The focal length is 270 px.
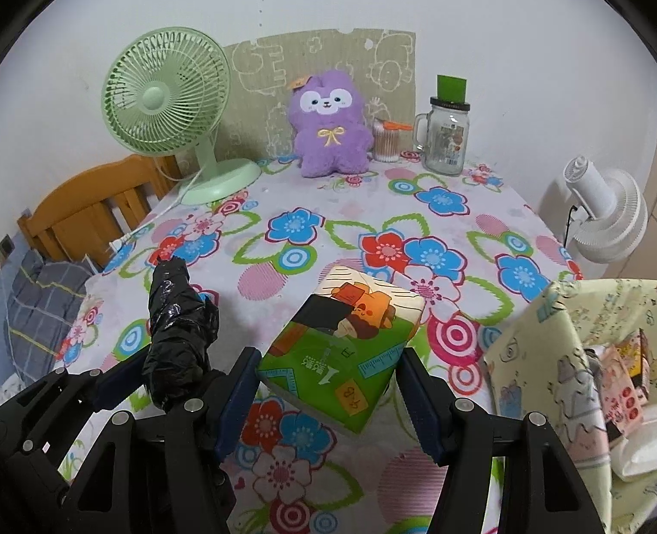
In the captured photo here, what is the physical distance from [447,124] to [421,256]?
0.883 feet

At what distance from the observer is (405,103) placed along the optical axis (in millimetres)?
466

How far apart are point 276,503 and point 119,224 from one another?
2.811 feet

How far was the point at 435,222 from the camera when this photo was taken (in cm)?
31.8

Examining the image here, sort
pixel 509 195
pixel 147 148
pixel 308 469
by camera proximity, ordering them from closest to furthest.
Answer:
pixel 308 469 → pixel 147 148 → pixel 509 195

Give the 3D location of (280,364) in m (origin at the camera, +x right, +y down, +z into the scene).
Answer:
(-0.020, 0.041, 0.104)

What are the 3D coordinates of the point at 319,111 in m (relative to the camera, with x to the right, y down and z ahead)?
(-0.015, -0.266, 0.395)

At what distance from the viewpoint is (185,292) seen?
139 millimetres

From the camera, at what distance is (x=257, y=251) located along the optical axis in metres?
0.303

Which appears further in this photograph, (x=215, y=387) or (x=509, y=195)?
(x=509, y=195)

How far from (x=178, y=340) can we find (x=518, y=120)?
0.741m

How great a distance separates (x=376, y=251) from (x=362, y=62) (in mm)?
415

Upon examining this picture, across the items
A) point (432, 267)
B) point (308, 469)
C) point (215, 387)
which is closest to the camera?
point (215, 387)

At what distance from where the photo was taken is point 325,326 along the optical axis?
11.4cm

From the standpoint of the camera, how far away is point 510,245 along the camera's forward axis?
0.912 ft

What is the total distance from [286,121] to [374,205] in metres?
0.310

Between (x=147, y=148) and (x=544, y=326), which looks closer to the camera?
(x=544, y=326)

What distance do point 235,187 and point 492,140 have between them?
0.581 meters

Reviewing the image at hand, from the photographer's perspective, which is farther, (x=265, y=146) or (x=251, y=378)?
(x=265, y=146)

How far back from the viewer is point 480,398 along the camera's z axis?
0.511 ft

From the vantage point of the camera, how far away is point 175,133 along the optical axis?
30.7 centimetres

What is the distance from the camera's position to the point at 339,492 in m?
0.121

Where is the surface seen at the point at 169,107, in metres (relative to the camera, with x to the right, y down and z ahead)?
(-0.219, -0.226, 0.269)
